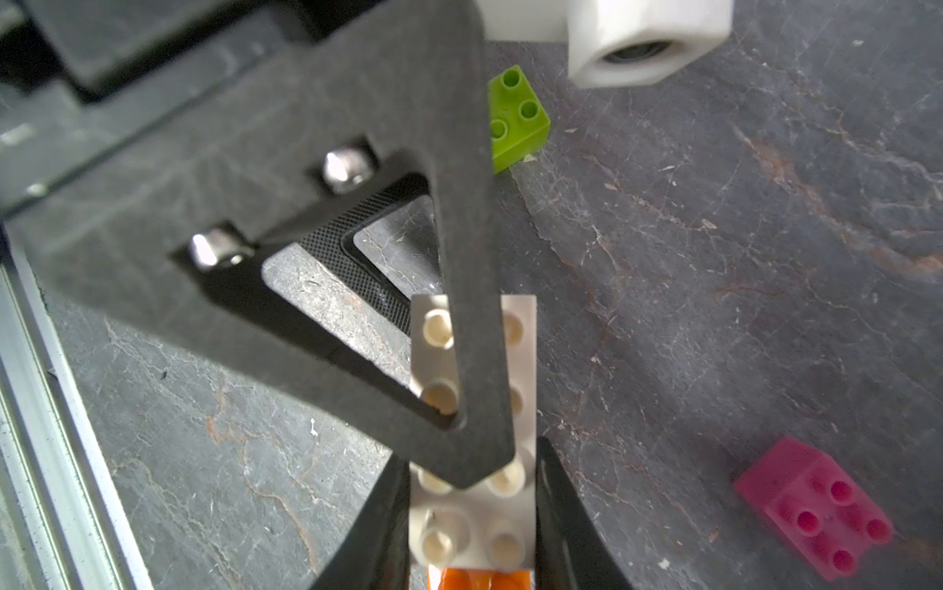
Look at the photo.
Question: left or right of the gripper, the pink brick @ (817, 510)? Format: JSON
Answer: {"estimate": "right"}

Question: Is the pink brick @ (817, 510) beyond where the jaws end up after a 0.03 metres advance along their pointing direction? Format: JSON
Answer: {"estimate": false}

